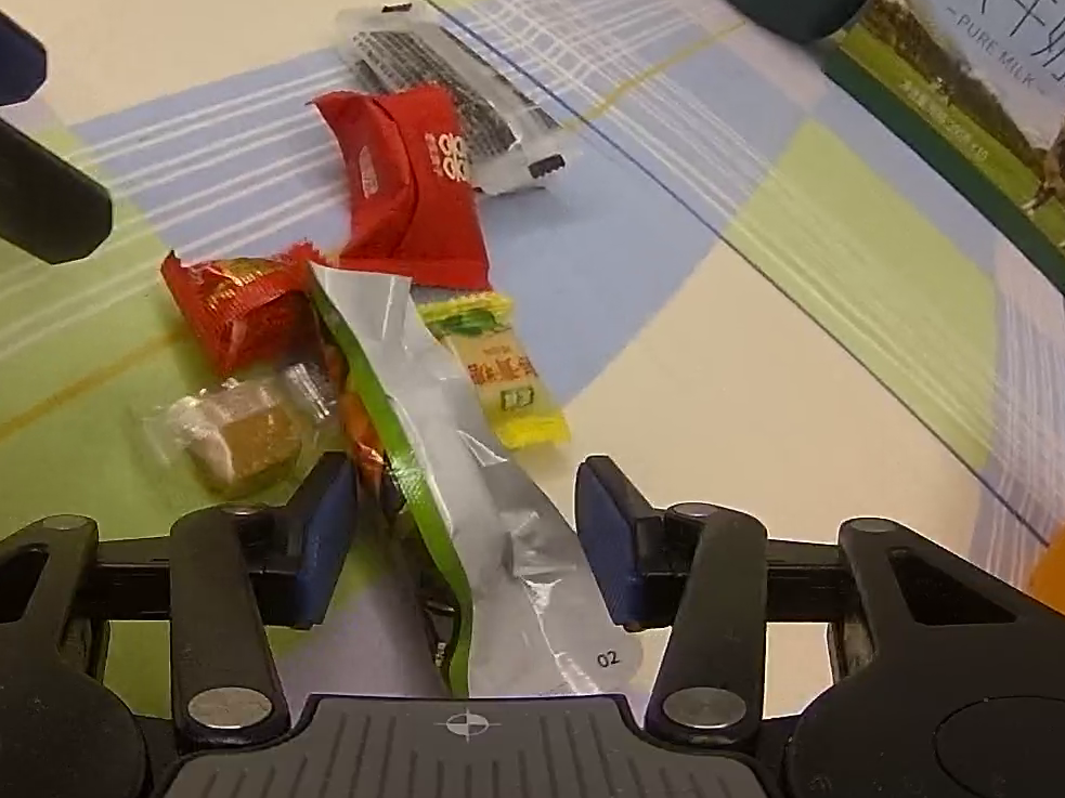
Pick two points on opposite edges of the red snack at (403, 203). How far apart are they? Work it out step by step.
Real size ≈ 5.0 cm
Edge pixels: (391, 94), (412, 279)
Apparent size = √((412 − 391)² + (279 − 94)²) = 186 px
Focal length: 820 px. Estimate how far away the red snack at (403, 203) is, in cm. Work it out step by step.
Depth = focal length × real size ÷ apparent size = 820 × 5.0 ÷ 186 = 22.0 cm
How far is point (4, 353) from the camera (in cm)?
15.0
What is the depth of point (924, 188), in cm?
42.9
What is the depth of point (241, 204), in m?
0.21
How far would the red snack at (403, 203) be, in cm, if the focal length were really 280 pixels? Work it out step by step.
Depth = focal length × real size ÷ apparent size = 280 × 5.0 ÷ 186 = 7.5 cm
